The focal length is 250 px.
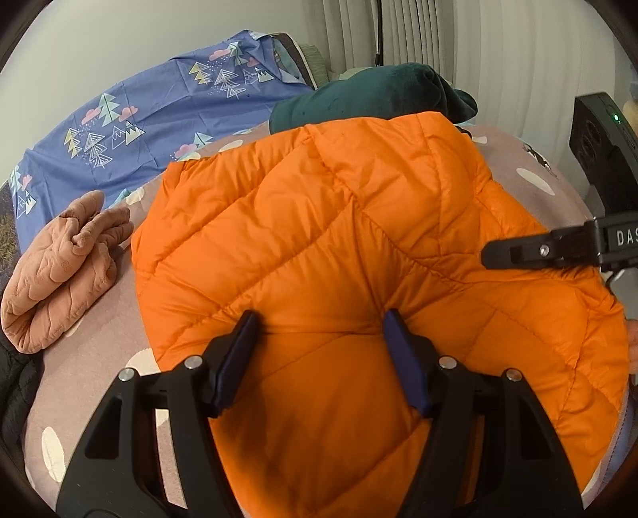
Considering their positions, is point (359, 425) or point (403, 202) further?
point (403, 202)

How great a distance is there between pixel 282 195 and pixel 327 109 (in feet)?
0.74

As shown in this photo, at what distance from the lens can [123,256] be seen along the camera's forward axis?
0.831 feet

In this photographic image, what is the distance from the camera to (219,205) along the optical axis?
124 mm

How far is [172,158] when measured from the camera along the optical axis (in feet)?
2.36

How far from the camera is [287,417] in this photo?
80mm

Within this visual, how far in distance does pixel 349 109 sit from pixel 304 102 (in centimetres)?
10.2

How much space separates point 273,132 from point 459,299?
0.38 meters

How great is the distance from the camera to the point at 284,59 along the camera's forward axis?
0.86 metres

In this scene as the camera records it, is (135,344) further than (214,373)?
Yes

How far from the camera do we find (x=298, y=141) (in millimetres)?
135

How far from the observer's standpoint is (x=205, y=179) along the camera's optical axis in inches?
5.04

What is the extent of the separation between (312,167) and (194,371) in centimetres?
11.0

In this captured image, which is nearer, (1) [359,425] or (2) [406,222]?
(1) [359,425]

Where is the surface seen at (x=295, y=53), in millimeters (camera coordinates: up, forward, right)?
(958, 879, -112)

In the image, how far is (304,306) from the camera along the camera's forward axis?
0.11m

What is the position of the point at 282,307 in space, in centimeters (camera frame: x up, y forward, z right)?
(-2.3, 10.7, -1.6)

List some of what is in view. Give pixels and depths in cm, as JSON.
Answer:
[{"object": "green garment", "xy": [379, 95], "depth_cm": 22.0}, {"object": "orange puffer jacket", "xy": [359, 238], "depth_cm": 11.4}]
